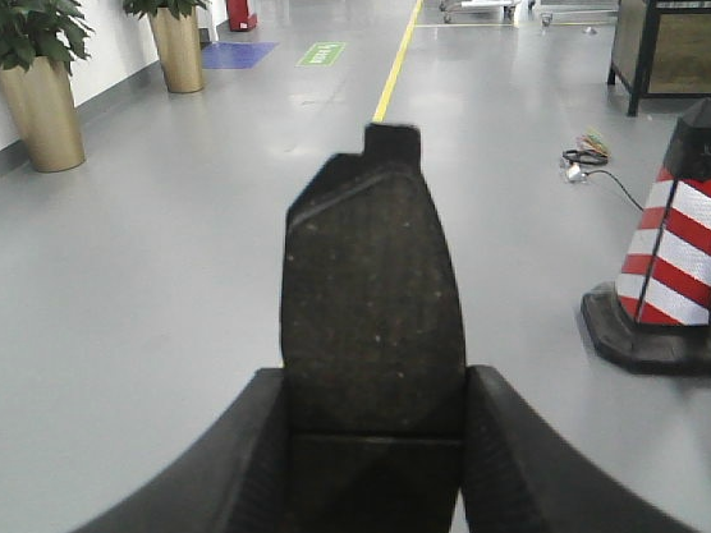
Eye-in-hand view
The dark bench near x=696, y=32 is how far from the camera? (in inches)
Roughly 122.9 inches.
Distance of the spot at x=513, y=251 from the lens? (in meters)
Estimated at 2.227 meters.
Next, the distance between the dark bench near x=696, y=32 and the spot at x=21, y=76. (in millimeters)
Roughly 3216 millimeters.
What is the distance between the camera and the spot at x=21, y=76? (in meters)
Somewhere near 2.825 meters.
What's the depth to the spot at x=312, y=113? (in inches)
The camera is 145.8 inches from the spot at x=312, y=113.
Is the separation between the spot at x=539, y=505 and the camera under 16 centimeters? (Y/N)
Y
